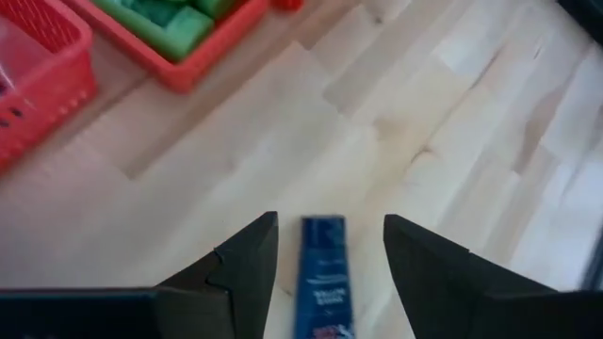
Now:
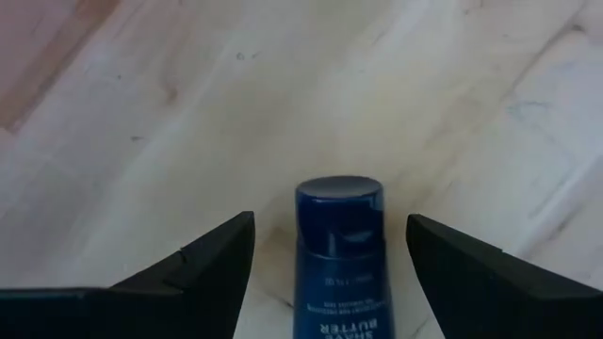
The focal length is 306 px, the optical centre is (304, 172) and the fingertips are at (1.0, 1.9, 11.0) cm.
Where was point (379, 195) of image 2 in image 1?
[344, 221]
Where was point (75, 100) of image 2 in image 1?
[177, 163]
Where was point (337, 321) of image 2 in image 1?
[323, 288]
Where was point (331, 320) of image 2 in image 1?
[319, 287]
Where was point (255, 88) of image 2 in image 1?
[276, 165]
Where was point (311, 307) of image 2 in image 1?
[308, 280]
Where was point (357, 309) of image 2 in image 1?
[334, 280]
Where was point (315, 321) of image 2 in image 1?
[310, 288]
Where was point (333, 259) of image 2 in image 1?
[322, 250]
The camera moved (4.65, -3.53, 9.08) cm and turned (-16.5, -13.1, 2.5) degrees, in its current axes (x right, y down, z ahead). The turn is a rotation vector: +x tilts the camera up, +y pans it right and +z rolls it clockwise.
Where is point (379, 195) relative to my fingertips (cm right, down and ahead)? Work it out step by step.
Match in image 1: (344, 221)
Lens distortion: small
With the camera's turn undone = (344, 221) rotated by (16.5, 13.1, -2.5) degrees = (419, 129)
Parallax in y = 129 - 195 = -66 px
Pixels from centre = 129 - 172 = -43 px
Depth = (focal length * move down - pixels from centre * move ahead) / parallax = (306 * (-3.53) - (-43) * 9.08) / (-66) = (-1080.18 - (-390.44)) / (-66) = -689.74 / (-66) = 10.5 cm
Right of the camera = (x - centre x) * depth / focal length = (379 - 304) * 10.5 / 306 = 2.6 cm
Down from the camera = (y - centre y) * depth / focal length = (195 - 172) * 10.5 / 306 = 0.8 cm
Offset = (right, down, depth) - fingertips = (2.6, 0.8, 10.5) - (1.0, 1.9, 11.0) = (1.6, -1.1, -0.5) cm
Between the fingers? maybe
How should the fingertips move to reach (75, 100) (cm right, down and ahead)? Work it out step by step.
Match in image 1: (177, 163)
Lens distortion: small
With the camera's turn undone = (177, 163) rotated by (16.5, 13.1, -2.5) degrees = (247, 79)
Parallax in x = 247 - 75 = 172 px
Pixels from centre = 247 - 304 = -57 px
Depth = (focal length * move right - pixels from centre * move ahead) / parallax = (306 * 4.65 - (-57) * 9.08) / 172 = (1422.9 - (-517.56)) / 172 = 1940.46 / 172 = 11.3 cm
Right of the camera = (x - centre x) * depth / focal length = (75 - 304) * 11.3 / 306 = -8.5 cm
Down from the camera = (y - centre y) * depth / focal length = (100 - 172) * 11.3 / 306 = -2.7 cm
Offset = (right, down, depth) - fingertips = (-8.5, -2.7, 11.3) - (1.0, 1.9, 11.0) = (-9.5, -4.6, 0.3) cm
Between the fingers? no
